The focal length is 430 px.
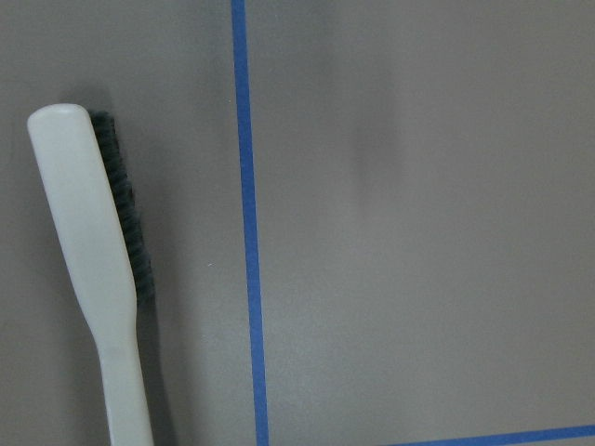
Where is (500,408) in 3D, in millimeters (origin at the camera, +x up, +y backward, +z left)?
(-156, -357, -168)

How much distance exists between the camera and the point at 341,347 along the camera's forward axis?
0.343 m

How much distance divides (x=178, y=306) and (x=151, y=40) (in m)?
0.199

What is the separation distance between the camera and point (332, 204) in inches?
13.08

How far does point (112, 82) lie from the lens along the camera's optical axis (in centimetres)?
31.3

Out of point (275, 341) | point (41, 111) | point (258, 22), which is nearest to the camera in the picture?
point (41, 111)

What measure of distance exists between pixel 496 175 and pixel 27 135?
356 millimetres

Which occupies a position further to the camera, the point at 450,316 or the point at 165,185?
the point at 450,316

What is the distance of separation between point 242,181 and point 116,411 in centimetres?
17.6

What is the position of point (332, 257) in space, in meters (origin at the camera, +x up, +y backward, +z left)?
(-0.028, -0.336, -0.026)

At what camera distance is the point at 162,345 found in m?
0.333

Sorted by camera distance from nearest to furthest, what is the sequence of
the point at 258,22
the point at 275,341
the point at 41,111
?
1. the point at 41,111
2. the point at 258,22
3. the point at 275,341

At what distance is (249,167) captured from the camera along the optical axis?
0.325 m

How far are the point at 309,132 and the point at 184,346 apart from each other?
0.627 ft

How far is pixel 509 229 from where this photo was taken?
1.128ft

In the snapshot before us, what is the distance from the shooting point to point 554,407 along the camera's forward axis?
360 mm

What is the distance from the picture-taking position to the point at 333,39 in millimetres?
321

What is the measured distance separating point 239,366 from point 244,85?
0.216 m

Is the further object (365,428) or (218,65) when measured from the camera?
(365,428)

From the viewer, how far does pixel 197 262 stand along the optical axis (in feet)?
1.080

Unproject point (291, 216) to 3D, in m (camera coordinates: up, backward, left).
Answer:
(0.004, -0.331, 0.006)

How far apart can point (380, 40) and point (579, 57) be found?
15.9 cm

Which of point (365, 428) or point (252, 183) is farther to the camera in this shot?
point (365, 428)
